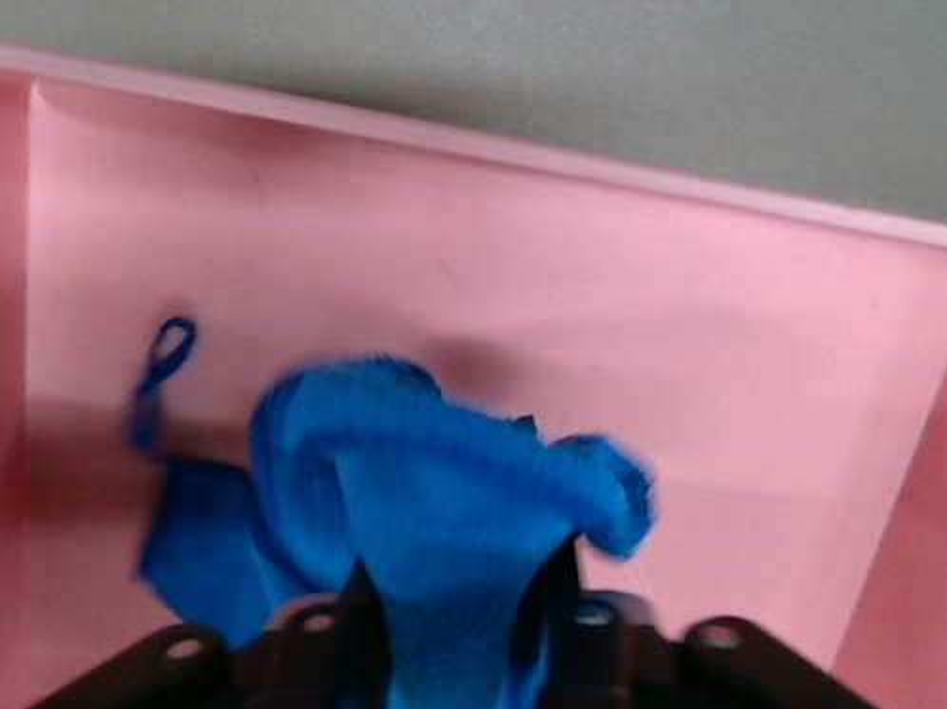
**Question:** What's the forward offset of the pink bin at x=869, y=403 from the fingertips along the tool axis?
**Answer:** Estimated 0.100 m.

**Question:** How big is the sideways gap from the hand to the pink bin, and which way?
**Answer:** Maybe 0.137 m right.

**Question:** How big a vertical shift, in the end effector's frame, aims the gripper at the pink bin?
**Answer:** Move 0.008 m up.

